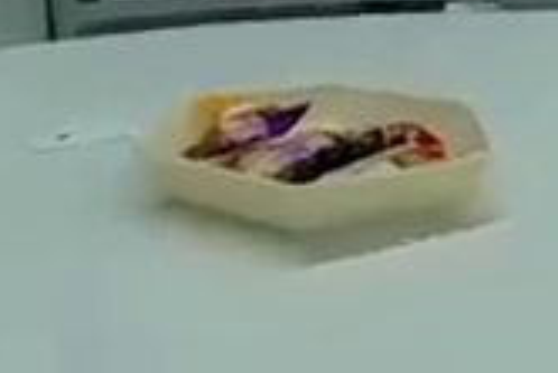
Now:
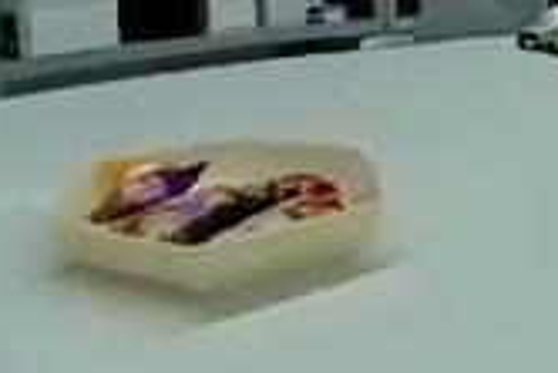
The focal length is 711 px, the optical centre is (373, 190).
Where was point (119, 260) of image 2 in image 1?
[215, 196]
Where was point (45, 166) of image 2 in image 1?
[134, 100]
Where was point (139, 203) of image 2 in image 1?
[238, 141]
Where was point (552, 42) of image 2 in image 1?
out of view
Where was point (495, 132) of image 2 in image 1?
out of view
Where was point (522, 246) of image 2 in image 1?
out of view
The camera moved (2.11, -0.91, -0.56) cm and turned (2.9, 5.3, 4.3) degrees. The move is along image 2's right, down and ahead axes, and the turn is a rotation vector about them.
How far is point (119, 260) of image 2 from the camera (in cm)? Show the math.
Same point in image 1: (215, 196)
Lens distortion: too large to triangulate
Depth ≈ 34.8 cm
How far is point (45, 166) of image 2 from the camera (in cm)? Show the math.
Same point in image 1: (134, 100)
Lens distortion: too large to triangulate
Depth ≈ 59.6 cm
